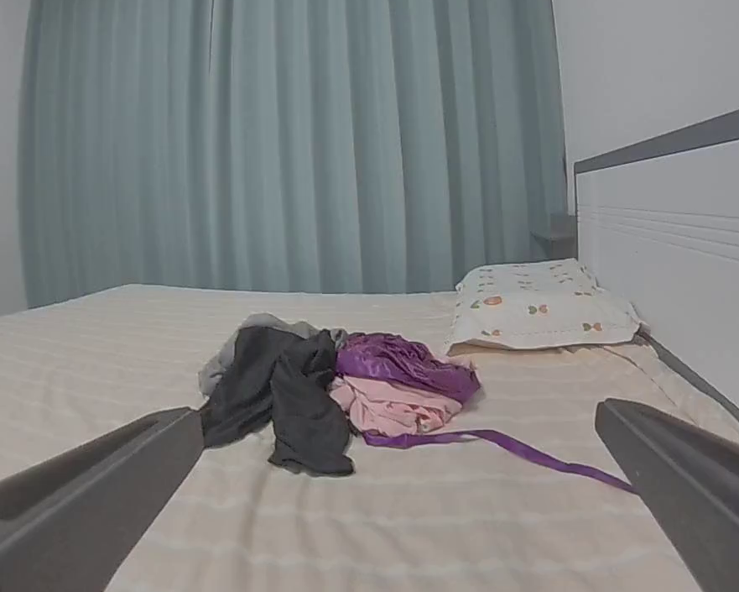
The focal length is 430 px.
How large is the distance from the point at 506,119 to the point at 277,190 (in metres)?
1.110

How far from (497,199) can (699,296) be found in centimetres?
128.4

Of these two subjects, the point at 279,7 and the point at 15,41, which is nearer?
the point at 279,7

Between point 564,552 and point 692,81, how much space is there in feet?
2.434

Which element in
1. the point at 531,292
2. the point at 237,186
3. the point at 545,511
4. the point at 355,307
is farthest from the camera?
the point at 237,186

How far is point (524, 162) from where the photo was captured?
5.751ft

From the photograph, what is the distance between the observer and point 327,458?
1.953 feet

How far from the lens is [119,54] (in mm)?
2052

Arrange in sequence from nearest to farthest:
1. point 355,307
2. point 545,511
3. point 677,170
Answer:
point 545,511 < point 677,170 < point 355,307

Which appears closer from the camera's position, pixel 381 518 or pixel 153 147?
pixel 381 518

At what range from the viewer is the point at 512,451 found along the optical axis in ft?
1.915

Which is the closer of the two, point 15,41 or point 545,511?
point 545,511

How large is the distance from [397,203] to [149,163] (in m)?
1.380

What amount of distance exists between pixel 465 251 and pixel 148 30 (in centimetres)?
210.6

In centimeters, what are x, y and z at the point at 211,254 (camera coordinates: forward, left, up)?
(214.6, 80.3, 19.3)

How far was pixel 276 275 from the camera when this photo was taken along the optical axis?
6.872 feet

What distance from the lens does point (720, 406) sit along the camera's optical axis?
55.1cm

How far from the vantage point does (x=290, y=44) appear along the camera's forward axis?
183.1cm

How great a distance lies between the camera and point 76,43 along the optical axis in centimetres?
211.3

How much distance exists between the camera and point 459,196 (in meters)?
1.843

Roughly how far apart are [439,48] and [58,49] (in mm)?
2455

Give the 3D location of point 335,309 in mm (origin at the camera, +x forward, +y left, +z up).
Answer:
(1461, 111, -46)

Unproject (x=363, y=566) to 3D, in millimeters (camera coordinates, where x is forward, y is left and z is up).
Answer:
(412, 7, -270)
